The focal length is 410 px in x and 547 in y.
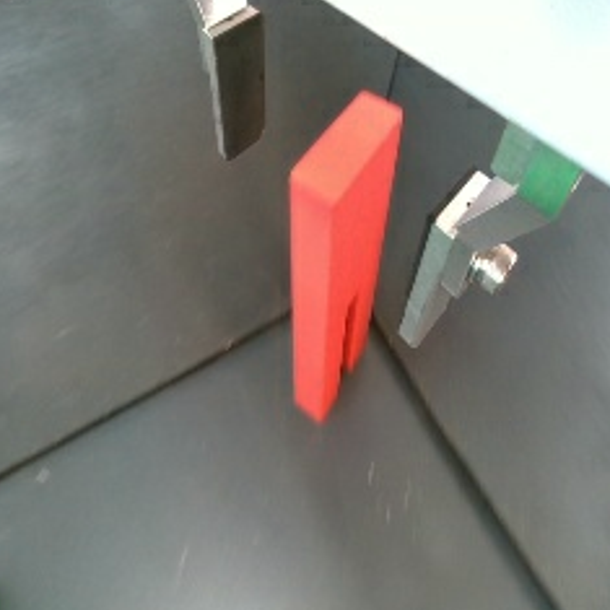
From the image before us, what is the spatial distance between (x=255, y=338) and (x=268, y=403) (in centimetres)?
4.4

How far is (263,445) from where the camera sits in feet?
0.910

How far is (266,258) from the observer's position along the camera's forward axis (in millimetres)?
308

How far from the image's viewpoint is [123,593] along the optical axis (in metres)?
0.234

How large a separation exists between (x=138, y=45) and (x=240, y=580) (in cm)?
26.3

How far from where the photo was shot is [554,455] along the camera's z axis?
23.2cm

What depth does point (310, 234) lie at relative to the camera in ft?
0.609

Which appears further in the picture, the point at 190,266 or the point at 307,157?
the point at 190,266

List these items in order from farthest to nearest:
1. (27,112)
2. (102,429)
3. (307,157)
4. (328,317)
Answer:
1. (102,429)
2. (27,112)
3. (328,317)
4. (307,157)

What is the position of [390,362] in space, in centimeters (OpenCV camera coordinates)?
(6.4, 3.2, 30.8)

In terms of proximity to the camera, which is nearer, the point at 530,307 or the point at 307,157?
the point at 307,157

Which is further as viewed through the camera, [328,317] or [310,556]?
[310,556]

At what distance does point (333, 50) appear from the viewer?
311mm

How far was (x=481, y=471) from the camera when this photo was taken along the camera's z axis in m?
0.253

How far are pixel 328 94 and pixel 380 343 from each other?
0.493 feet

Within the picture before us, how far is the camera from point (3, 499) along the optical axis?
10.14 inches

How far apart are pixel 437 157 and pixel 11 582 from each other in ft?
1.137

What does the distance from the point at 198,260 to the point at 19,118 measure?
0.418ft

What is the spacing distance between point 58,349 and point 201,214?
116mm

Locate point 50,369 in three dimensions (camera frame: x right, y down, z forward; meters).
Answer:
(-0.168, 0.032, 0.262)

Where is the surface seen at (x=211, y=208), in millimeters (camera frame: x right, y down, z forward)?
(-67, -52, 290)

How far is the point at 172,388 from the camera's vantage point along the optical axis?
29.6 cm

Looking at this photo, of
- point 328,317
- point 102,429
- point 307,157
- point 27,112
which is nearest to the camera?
point 307,157
